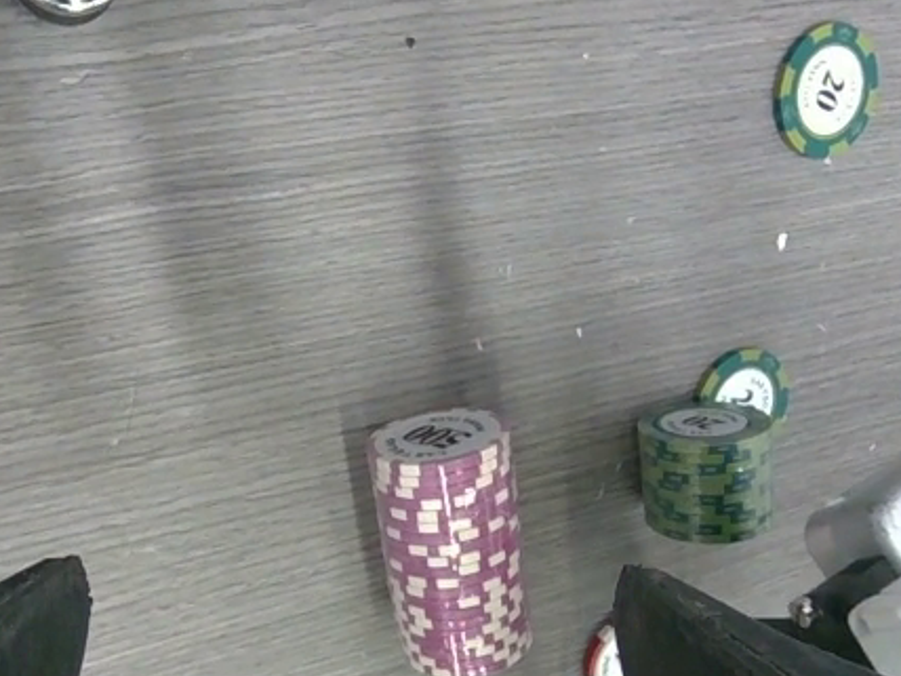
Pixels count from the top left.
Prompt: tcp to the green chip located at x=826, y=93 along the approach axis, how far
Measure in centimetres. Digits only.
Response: 19.2

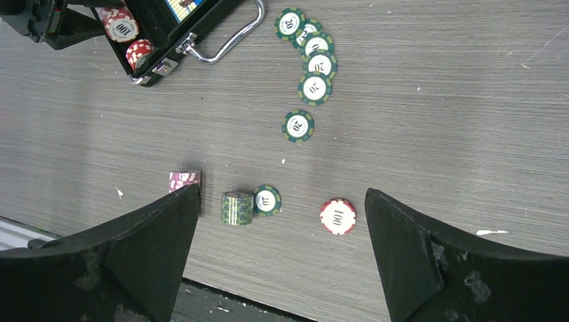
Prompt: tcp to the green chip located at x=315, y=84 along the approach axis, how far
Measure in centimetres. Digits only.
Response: 20.6

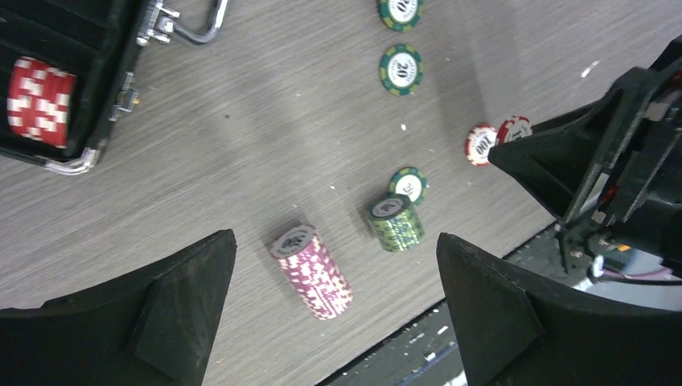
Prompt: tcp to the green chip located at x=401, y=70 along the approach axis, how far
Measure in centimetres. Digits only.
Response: 17.7

